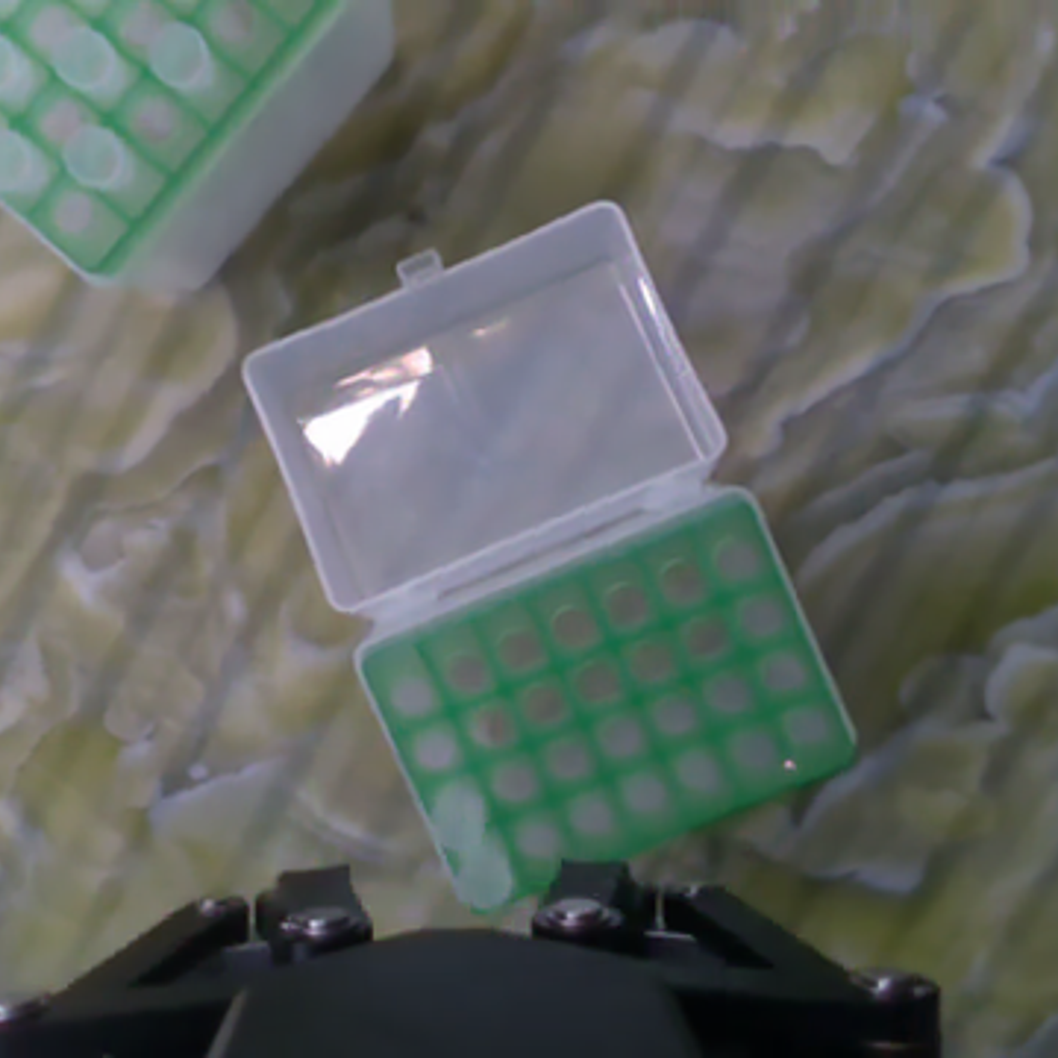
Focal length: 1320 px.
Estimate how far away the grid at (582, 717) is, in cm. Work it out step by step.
Real size ~ 12.1 cm
Opposite edges: (413, 789), (803, 624)
Size in pixels = sqrt((803 - 413)**2 + (789 - 624)**2) = 423 px
Distance = focal length * real size / size in pixels = 1320 * 12.1 / 423 = 37.8 cm
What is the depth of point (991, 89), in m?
0.490
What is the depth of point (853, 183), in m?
0.493
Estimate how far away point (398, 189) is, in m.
0.494
